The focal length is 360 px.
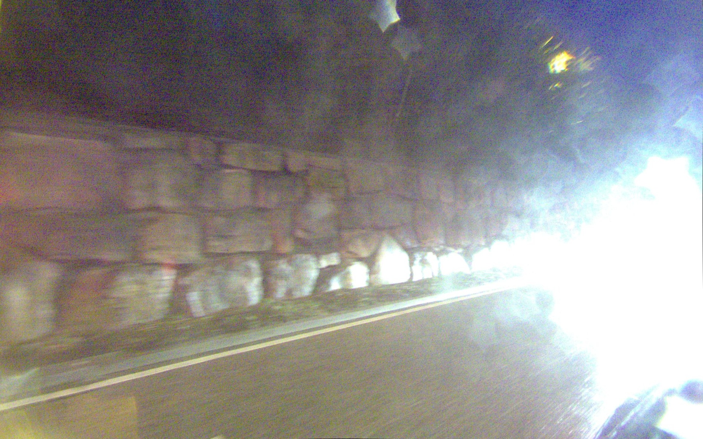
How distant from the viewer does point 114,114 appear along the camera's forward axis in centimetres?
763

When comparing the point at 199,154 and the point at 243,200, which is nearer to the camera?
the point at 199,154

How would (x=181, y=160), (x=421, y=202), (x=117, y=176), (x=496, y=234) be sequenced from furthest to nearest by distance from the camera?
(x=496, y=234) > (x=421, y=202) > (x=181, y=160) > (x=117, y=176)

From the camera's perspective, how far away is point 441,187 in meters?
9.12

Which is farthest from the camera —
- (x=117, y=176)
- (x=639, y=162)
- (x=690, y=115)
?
(x=690, y=115)

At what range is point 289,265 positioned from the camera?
6010 mm

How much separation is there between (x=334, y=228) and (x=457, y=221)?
408cm

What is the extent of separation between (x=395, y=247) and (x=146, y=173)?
4807mm

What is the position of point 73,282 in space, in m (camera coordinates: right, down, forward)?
(-3.19, 0.76, 4.25)

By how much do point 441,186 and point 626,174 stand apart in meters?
31.9

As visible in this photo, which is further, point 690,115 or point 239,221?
point 690,115

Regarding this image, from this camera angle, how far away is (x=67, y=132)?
4.36 meters

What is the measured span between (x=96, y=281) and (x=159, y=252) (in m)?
0.75

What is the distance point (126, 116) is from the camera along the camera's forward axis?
7.77 m

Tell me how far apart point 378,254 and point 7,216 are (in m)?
5.56

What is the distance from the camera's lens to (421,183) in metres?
8.59

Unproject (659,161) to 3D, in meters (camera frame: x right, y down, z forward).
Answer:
(27.51, -4.60, 32.01)

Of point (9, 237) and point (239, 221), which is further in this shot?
point (239, 221)

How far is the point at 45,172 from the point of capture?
4.18 m

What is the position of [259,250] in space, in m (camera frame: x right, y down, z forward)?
(-1.37, 0.53, 5.73)

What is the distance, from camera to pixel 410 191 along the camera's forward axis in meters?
8.23

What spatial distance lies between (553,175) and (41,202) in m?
24.0

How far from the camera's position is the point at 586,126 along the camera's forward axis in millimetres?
24187
